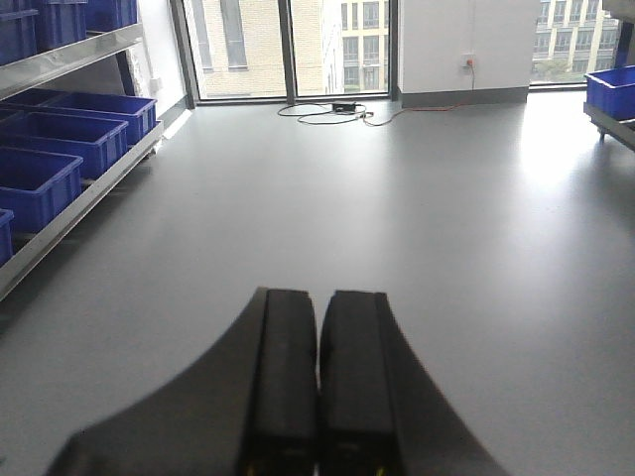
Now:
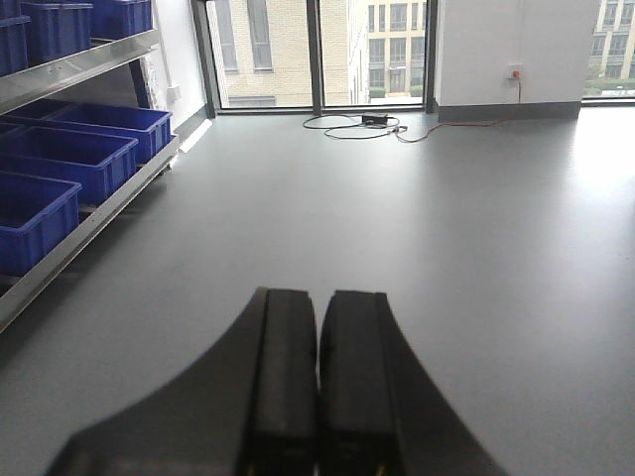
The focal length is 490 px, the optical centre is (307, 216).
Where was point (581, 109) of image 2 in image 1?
[529, 94]
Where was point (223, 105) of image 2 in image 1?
[202, 97]
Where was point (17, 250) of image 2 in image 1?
[32, 210]
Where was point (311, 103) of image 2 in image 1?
[284, 94]
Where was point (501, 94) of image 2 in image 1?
[457, 81]
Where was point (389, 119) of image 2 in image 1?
[357, 106]
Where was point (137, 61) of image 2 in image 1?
[123, 53]
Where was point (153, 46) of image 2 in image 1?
[137, 39]
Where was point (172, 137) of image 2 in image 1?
[156, 123]
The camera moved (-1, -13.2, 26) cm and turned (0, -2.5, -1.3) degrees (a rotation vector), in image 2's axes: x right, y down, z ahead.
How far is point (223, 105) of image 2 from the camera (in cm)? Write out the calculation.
Match in image 1: (202, 97)
Lens distortion: small
With the camera's turn undone = (202, 97) rotated by (0, 2.5, 1.3) degrees = (227, 96)
Shift in y = 96 − 105 = -9 px, too small to triangulate
Estimated depth ≈ 360.5 cm
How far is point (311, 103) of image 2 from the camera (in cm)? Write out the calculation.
Match in image 1: (284, 94)
Lens distortion: small
With the camera's turn undone = (284, 94) rotated by (0, 2.5, 1.3) degrees = (308, 94)
Shift in y = 94 − 103 = -9 px, too small to triangulate
Estimated depth ≈ 351.9 cm
